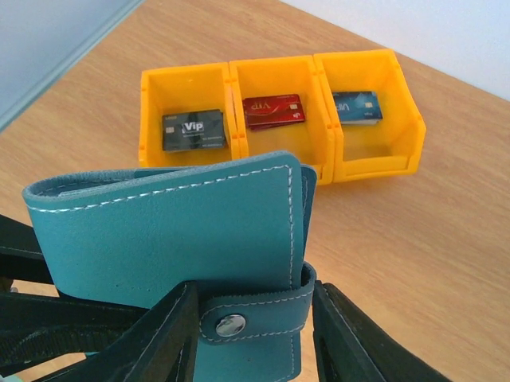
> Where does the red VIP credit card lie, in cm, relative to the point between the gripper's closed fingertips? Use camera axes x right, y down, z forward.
(4.0, -15.3, 38.5)
